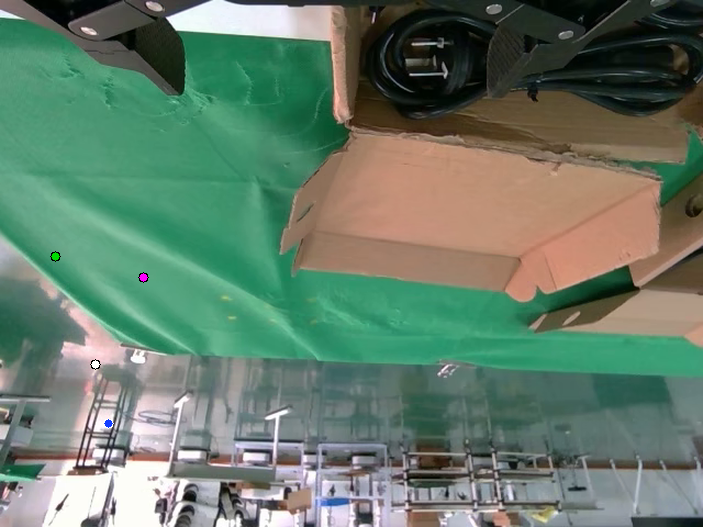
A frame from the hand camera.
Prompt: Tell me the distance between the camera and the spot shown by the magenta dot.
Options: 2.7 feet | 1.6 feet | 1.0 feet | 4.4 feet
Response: 1.6 feet

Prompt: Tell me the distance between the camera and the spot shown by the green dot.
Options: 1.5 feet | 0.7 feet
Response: 1.5 feet

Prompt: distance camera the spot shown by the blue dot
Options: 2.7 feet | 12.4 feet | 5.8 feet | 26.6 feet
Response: 12.4 feet

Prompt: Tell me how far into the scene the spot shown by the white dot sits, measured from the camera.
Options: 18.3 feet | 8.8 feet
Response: 8.8 feet

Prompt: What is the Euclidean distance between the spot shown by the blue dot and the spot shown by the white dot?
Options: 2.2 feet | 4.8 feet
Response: 4.8 feet

